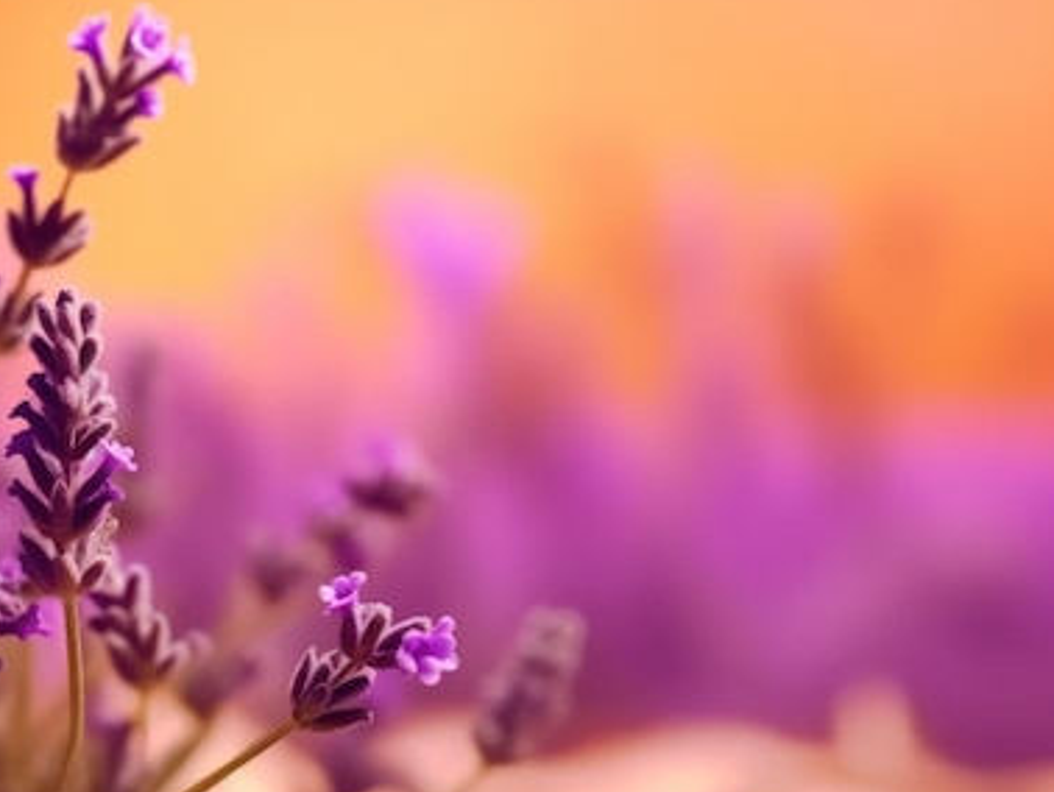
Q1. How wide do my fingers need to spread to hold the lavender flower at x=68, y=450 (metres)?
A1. 0.020 m

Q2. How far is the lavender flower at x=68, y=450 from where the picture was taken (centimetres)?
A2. 50.4 cm

